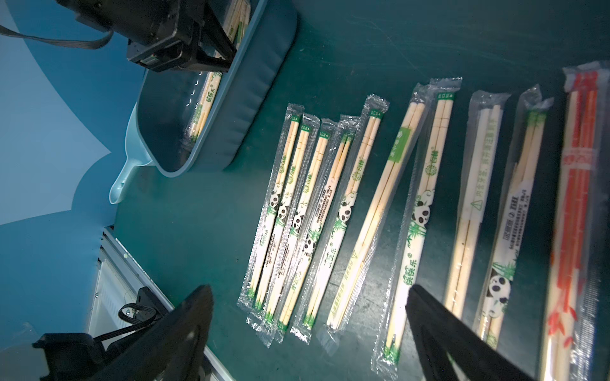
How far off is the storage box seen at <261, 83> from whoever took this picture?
0.244 metres
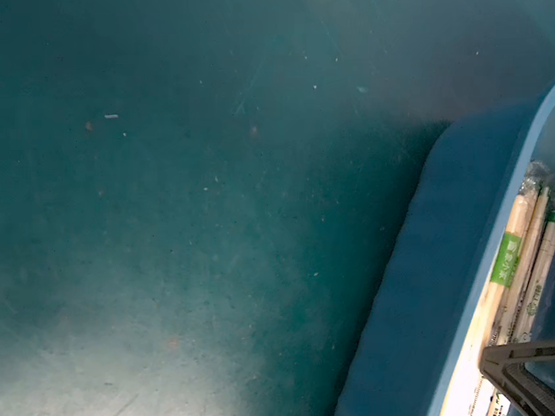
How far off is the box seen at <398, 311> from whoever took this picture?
0.175 metres
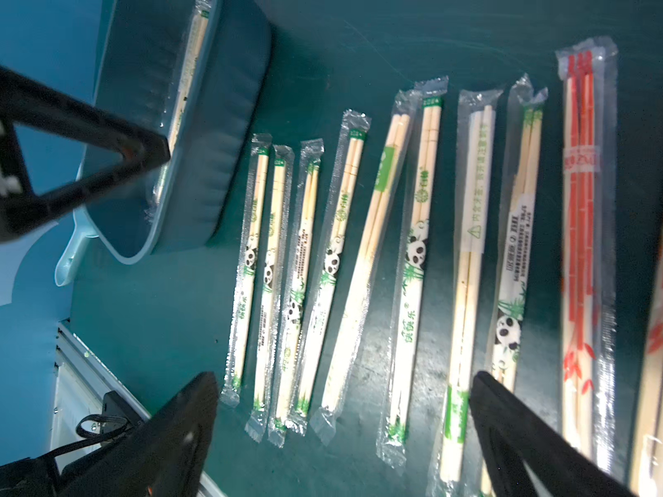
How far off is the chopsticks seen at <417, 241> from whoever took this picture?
0.174 metres
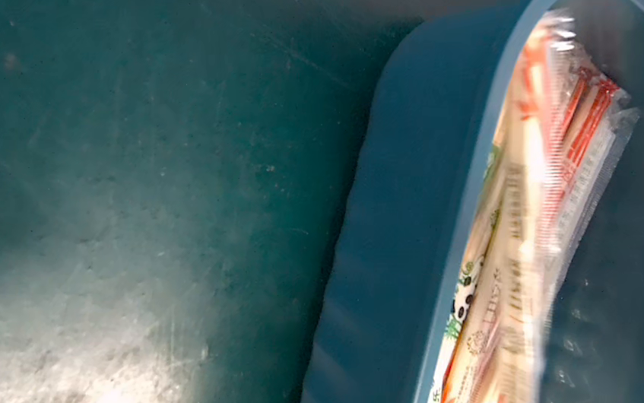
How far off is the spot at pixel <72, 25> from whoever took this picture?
0.126 metres
